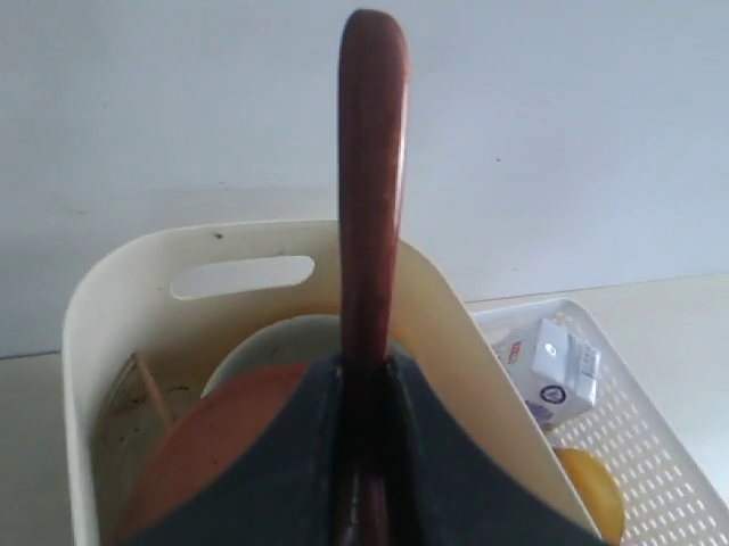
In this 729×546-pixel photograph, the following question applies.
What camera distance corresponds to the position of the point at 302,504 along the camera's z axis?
6.6 cm

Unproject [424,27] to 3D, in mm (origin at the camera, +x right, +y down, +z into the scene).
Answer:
(27, -97, 249)

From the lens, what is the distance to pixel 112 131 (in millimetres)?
239

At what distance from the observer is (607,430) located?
371mm

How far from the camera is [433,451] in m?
0.079

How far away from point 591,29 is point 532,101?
46 millimetres

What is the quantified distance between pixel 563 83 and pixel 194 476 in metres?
0.269

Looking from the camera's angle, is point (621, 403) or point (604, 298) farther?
point (604, 298)

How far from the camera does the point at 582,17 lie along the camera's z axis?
274mm

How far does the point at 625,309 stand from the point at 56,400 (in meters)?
0.487

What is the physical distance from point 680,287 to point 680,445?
31.3cm

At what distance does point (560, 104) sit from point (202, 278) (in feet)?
0.738

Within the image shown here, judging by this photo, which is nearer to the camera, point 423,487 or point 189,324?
point 423,487

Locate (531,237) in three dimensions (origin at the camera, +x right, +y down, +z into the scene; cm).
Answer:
(13.1, -0.8, 43.6)

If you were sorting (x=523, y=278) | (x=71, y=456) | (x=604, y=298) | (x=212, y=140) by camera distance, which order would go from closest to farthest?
(x=71, y=456)
(x=212, y=140)
(x=523, y=278)
(x=604, y=298)

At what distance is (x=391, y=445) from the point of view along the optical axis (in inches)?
3.23

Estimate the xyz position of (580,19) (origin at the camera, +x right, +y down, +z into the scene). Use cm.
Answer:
(10.6, -11.1, 27.5)

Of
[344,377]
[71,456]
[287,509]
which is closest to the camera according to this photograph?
[287,509]

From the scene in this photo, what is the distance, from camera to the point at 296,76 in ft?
0.811

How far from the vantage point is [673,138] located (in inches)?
15.34

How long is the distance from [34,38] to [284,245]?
13.7 cm

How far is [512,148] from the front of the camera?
1.118ft

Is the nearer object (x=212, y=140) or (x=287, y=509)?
(x=287, y=509)
